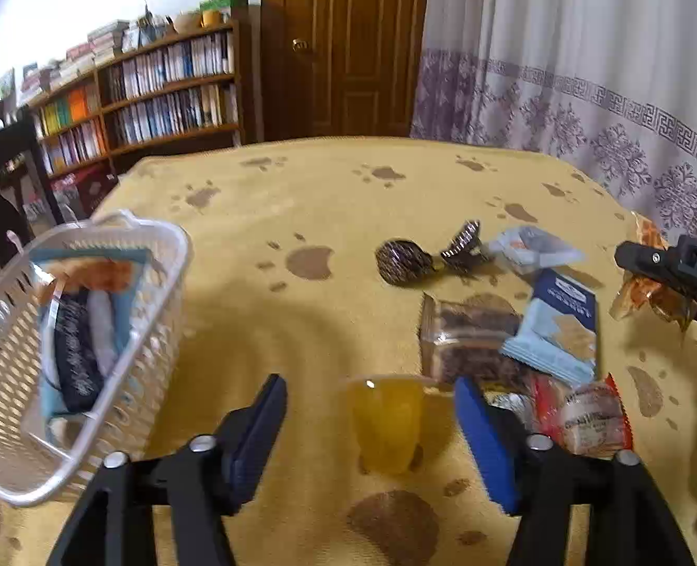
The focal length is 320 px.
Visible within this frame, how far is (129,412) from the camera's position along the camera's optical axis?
94 millimetres

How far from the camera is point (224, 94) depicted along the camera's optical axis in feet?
4.173

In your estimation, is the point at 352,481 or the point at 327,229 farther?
the point at 327,229

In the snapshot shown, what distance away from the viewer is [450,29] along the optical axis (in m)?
0.982

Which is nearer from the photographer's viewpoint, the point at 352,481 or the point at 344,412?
the point at 352,481

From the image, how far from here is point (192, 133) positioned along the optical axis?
136.1 cm

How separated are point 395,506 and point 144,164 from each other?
1.746 feet

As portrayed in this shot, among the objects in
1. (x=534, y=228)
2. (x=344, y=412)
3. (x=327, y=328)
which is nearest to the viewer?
(x=344, y=412)

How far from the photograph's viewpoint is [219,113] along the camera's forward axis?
1.324 meters

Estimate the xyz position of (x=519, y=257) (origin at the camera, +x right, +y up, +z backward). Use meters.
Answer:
(0.125, 0.020, -0.212)

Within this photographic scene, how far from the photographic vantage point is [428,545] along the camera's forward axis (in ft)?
0.349

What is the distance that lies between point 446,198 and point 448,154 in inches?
6.58

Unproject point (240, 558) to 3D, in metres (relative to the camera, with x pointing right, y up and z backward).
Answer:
(-0.051, -0.122, -0.098)

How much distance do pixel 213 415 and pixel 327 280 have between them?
0.126 meters

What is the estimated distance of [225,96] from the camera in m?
1.277

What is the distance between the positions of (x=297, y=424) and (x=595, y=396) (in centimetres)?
16.2

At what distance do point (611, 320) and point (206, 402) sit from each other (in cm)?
31.2

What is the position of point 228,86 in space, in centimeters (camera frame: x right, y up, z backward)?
(-58.2, 93.9, -125.3)

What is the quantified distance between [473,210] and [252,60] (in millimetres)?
1569

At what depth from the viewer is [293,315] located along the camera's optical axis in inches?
8.32

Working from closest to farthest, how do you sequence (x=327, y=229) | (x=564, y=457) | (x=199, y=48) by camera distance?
(x=564, y=457) < (x=327, y=229) < (x=199, y=48)

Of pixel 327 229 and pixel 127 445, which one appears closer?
pixel 127 445

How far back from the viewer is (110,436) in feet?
0.256
